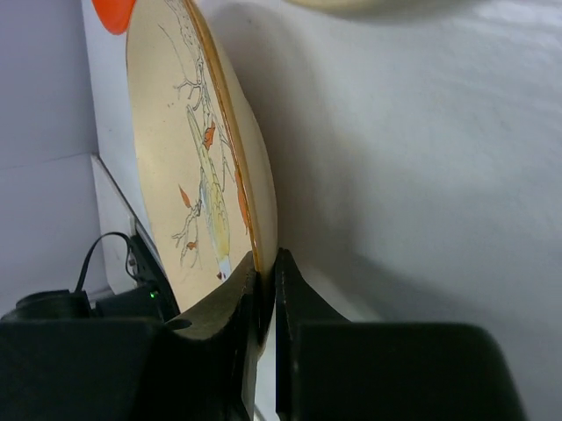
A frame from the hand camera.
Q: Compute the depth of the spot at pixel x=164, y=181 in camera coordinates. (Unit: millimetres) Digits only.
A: 239
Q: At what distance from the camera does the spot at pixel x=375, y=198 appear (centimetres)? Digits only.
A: 12
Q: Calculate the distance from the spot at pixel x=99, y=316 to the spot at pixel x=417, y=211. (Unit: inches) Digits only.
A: 13
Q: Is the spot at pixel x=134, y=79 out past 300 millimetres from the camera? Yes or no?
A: no
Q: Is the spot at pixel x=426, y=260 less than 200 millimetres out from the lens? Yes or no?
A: yes
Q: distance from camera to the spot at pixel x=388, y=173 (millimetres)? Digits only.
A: 112
